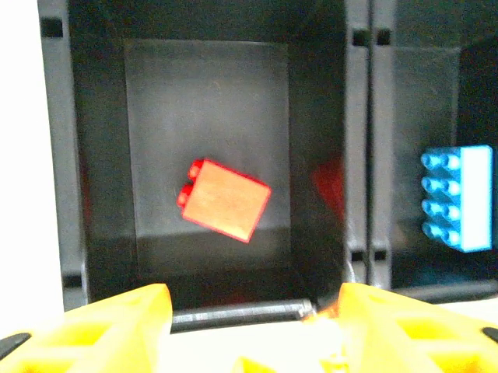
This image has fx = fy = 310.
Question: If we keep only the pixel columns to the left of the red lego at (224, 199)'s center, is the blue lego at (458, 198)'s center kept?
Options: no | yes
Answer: no

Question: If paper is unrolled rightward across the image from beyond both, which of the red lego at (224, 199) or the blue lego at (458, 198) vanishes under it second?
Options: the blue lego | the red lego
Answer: the blue lego

